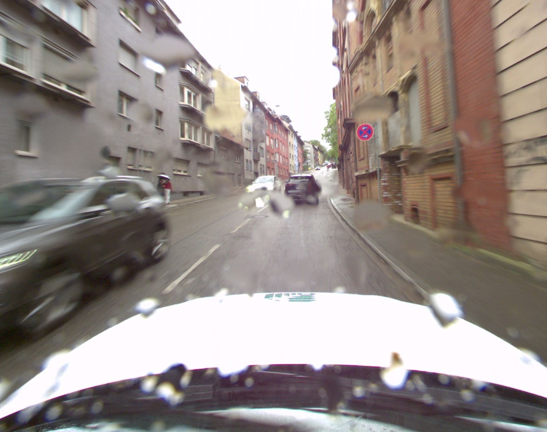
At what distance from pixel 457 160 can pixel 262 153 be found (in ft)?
145

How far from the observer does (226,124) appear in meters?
38.8

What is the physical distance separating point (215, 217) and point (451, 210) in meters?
8.36

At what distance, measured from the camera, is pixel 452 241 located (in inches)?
243

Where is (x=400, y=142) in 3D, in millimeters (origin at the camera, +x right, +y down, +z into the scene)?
(3749, -2136, 8838)

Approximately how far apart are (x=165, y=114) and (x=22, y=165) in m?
11.3

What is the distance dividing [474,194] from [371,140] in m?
5.47

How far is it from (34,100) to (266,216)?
928cm

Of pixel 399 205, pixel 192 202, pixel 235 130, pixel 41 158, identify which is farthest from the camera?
pixel 235 130

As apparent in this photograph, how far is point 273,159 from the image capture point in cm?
5723

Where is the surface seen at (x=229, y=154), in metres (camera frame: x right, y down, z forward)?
(-4.74, -6.71, 33.70)

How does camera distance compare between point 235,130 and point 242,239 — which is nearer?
point 242,239

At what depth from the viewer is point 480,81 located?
4945mm

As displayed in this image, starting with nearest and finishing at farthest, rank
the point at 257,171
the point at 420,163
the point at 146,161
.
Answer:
the point at 420,163
the point at 146,161
the point at 257,171

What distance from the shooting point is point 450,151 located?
19.2ft

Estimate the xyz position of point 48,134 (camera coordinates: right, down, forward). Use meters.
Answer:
(-8.97, -3.25, 12.52)

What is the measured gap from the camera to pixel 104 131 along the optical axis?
1495 centimetres

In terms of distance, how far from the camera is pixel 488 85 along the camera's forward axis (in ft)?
15.7

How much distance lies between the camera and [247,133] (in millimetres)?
40670

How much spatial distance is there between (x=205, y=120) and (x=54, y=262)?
26.1 m

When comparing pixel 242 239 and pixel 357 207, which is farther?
pixel 357 207

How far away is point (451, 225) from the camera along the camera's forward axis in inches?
257

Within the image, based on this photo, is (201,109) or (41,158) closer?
(41,158)
